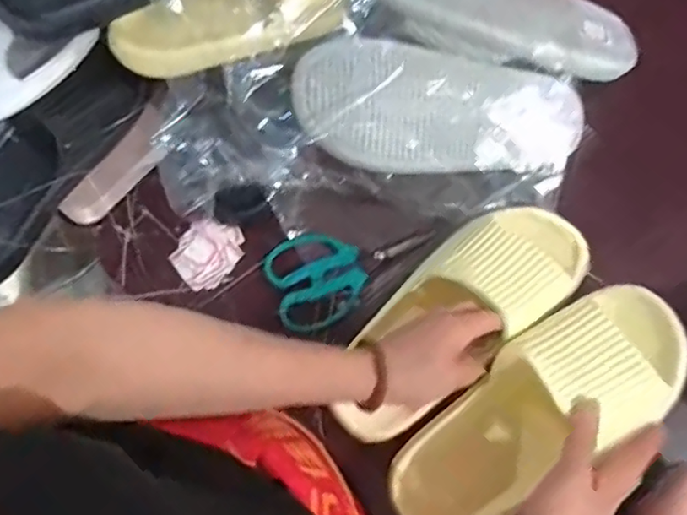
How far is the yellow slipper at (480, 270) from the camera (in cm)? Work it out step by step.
Edge pixels: (332, 415), (568, 223)
Actual span across the line of sight ≈ 25.2 cm
Apparent span = sqrt((568 - 332)^2 + (415 - 223)^2) = 304 px
Focal length ≈ 600 px
Depth = focal length * actual span / apparent span = 600 * 25.2 / 304 = 49.7 cm
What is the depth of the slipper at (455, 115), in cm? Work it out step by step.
Edge pixels: (291, 86), (575, 149)
Actual span across the line of sight ≈ 25.2 cm
Apparent span = sqrt((575 - 291)^2 + (149 - 86)^2) = 291 px
Depth = focal length * actual span / apparent span = 600 * 25.2 / 291 = 52.0 cm
